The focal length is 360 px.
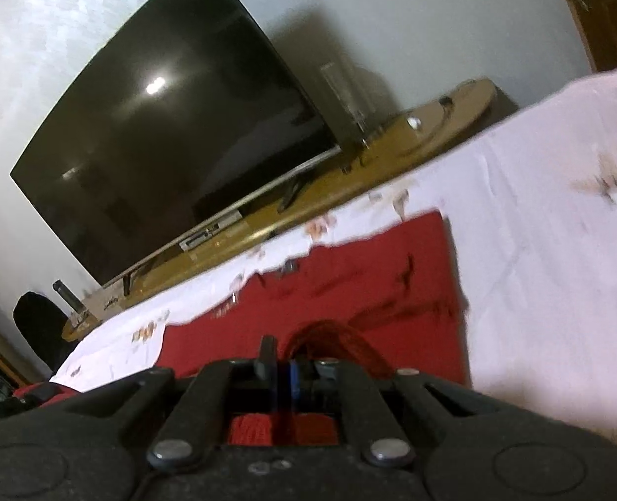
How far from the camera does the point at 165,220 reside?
3.992 feet

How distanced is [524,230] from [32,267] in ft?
7.96

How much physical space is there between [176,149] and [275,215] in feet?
1.24

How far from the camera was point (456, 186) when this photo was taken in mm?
471

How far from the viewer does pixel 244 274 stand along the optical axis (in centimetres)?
63.0

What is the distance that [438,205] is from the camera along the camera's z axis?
0.46 m

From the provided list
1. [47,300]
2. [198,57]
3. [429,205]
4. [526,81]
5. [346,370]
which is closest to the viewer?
[346,370]

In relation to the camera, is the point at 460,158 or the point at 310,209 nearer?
the point at 460,158

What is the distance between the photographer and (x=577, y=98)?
438 millimetres

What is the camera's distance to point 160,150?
3.502 ft

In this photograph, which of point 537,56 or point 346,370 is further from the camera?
point 537,56

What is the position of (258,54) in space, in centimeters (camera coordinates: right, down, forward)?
(-12.5, -52.6, 88.0)

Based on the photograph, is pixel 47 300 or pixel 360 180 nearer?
pixel 360 180

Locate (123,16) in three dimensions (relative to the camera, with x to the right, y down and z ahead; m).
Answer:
(-0.666, -0.878, 1.034)

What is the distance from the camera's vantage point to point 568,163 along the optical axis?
1.174ft

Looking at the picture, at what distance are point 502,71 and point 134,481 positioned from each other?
1.37m

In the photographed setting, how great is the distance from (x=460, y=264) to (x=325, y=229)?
0.28m

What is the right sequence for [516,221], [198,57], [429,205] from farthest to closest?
[198,57]
[429,205]
[516,221]

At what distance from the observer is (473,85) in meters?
1.01

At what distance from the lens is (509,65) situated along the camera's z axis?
39.74 inches

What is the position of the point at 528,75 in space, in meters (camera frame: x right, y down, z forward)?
(0.776, -0.606, 1.011)

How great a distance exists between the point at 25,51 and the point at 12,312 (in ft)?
6.70

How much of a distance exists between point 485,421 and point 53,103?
1.77 m
